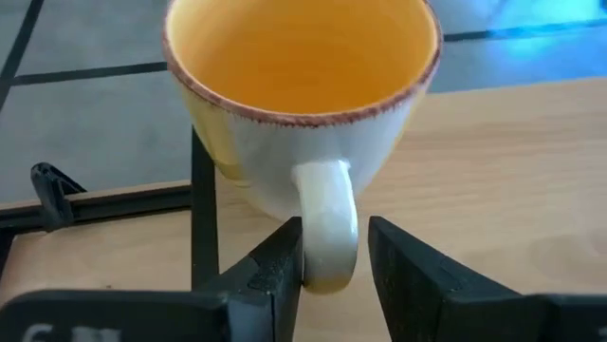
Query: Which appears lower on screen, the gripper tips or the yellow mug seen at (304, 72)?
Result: the gripper tips
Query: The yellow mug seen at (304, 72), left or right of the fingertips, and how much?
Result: left 11 millimeters
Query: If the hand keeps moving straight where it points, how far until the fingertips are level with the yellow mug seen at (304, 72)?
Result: 52 millimeters
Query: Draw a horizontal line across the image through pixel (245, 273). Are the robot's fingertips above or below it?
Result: above
